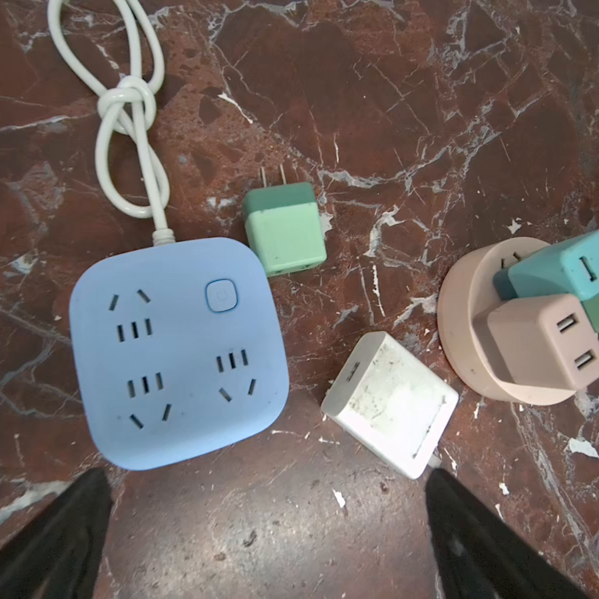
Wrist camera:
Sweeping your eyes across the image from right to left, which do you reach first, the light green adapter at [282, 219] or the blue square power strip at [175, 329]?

The light green adapter

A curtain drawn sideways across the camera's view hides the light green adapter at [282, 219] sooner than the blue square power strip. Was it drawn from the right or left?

Right

